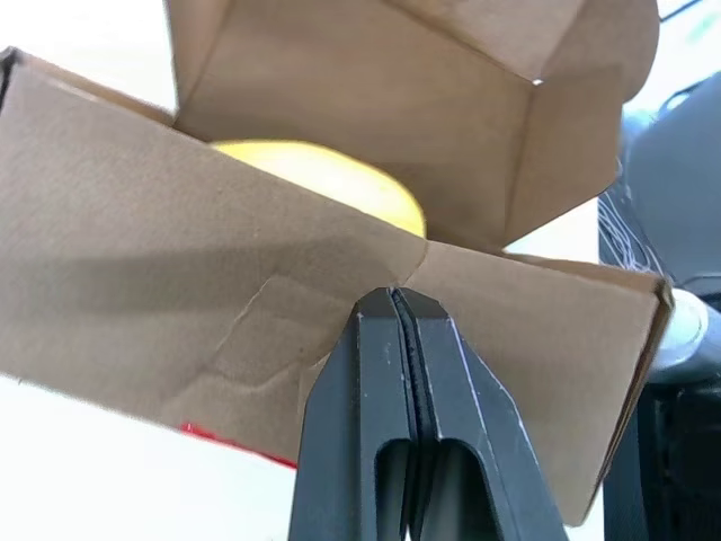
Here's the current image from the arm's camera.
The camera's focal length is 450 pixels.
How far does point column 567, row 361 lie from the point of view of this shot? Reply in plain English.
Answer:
It's about 10.3 centimetres away.
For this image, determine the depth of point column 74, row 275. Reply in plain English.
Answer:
The depth is 9.6 centimetres.
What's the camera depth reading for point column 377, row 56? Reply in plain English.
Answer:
25.5 centimetres.
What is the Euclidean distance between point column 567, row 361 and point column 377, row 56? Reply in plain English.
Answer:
roughly 21.3 centimetres
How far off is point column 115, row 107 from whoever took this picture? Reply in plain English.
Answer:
Around 9.0 centimetres.
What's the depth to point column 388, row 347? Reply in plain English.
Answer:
Maybe 7.0 centimetres.
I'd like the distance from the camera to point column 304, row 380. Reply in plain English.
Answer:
The camera is 10.3 centimetres from point column 304, row 380.
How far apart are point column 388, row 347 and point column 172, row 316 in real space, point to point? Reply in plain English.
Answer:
It comes to 5.4 centimetres.
